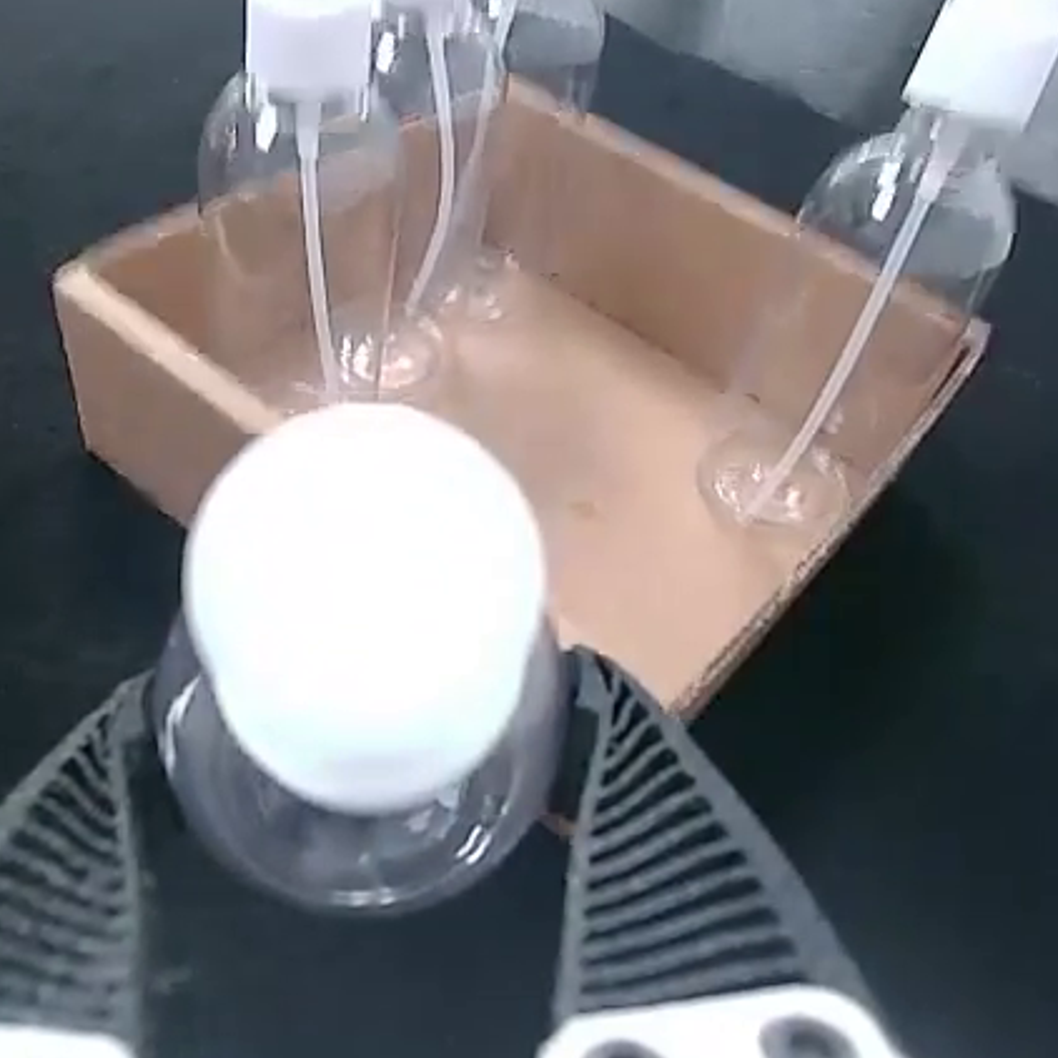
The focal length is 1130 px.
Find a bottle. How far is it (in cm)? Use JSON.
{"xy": [302, 176], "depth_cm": 21.2}
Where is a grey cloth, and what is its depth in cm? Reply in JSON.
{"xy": [816, 6], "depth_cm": 52.6}
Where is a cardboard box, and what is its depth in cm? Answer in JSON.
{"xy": [592, 387], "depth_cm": 30.3}
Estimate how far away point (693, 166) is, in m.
0.37
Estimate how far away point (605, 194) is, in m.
0.30
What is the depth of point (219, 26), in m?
0.38
